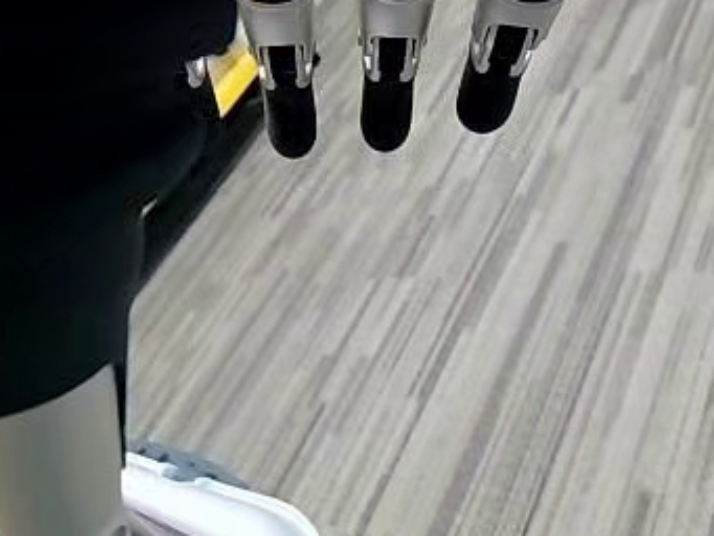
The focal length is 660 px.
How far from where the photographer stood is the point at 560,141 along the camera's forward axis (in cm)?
114.9

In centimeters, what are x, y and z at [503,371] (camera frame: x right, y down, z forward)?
(19.6, 13.9, 88.6)

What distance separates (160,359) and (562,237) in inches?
39.95

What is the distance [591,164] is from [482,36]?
97.8cm

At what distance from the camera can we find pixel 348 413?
103.3cm

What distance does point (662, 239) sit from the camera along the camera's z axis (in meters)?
0.865

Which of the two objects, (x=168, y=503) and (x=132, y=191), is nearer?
(x=132, y=191)

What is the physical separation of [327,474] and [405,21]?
0.899 meters

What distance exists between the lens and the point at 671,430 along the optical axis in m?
0.686

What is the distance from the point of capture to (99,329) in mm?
65

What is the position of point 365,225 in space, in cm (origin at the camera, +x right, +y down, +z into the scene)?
(1.8, -9.1, 138.6)

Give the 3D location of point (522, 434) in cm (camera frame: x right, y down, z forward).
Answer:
(19.8, 19.9, 79.6)

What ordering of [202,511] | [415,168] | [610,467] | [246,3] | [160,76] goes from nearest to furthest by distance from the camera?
[160,76] → [246,3] → [202,511] → [610,467] → [415,168]

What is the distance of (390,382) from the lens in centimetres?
101.8

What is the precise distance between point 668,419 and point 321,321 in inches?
27.09

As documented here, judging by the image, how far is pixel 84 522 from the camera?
0.077 meters

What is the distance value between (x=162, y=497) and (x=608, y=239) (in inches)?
31.99

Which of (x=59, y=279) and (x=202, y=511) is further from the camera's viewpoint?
(x=202, y=511)

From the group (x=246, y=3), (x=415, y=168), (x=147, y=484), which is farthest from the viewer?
(x=415, y=168)

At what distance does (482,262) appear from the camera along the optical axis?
106.6cm

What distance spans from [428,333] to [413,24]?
901 millimetres

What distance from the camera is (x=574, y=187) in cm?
104.8

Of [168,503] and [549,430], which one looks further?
[549,430]
